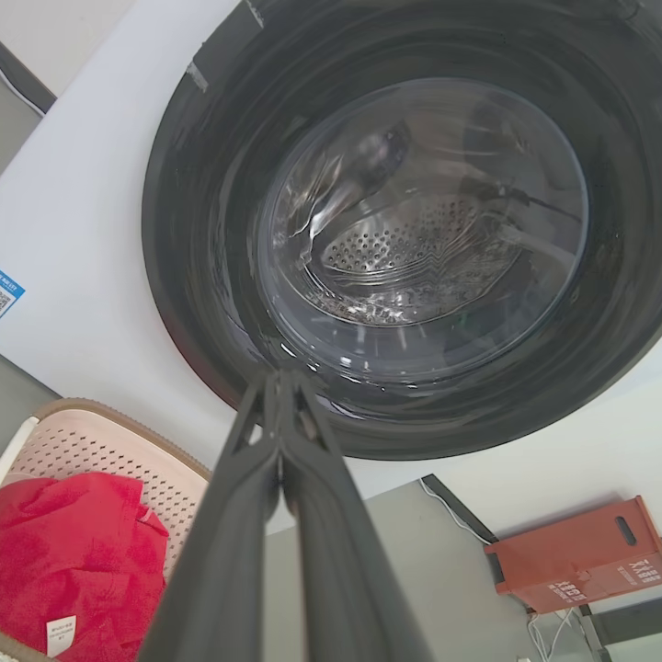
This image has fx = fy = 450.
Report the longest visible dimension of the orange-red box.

approximately 478 mm

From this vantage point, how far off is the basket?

approximately 469 mm

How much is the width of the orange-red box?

approximately 260 mm

